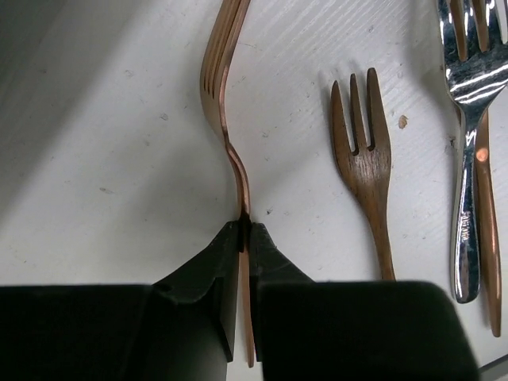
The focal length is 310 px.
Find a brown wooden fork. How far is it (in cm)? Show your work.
Location: (365, 151)
Edge pixels: (343, 181), (390, 172)
Span in the image = √((390 - 343)² + (181 - 172)²) = 48 px
True span ≈ 2.1 cm
Depth = focal length · true span / span in the image = 310 · 2.1 / 48 = 13.6 cm
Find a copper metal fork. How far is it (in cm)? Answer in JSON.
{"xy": [213, 106], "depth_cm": 11.8}
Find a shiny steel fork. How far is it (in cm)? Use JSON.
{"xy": [468, 119], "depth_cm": 12.5}
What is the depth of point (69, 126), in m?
0.121
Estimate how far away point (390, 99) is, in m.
0.126
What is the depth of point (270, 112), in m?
0.124
